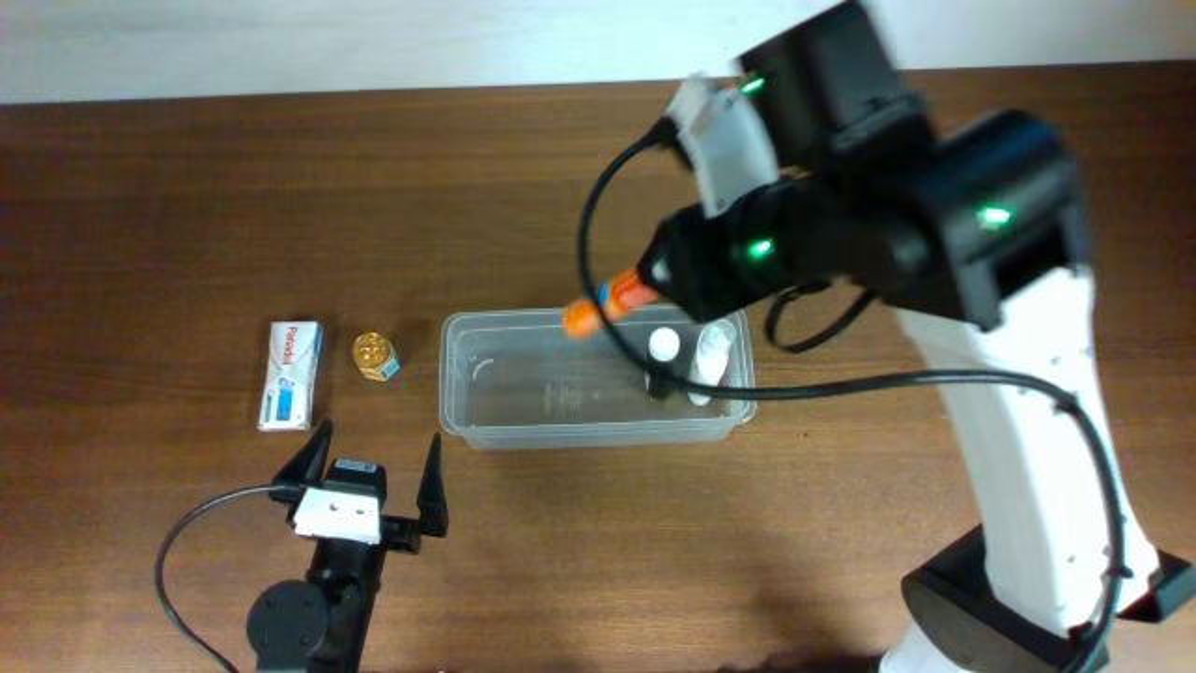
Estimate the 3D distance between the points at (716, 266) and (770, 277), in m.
0.033
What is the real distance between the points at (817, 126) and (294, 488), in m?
0.516
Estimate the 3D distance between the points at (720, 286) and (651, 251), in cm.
8.0
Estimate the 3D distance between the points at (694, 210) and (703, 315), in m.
0.060
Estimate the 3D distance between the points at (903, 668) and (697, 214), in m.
0.396
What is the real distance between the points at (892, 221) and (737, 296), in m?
0.158
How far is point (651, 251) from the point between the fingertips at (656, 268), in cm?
3.4
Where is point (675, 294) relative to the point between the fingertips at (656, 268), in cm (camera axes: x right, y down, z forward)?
0.9, 2.0, -4.7
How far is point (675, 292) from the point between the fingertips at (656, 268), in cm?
5.2
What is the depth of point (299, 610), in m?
0.597
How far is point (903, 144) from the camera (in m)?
0.395
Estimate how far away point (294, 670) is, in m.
0.579
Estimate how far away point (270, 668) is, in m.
0.580
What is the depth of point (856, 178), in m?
0.389
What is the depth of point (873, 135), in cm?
39.0
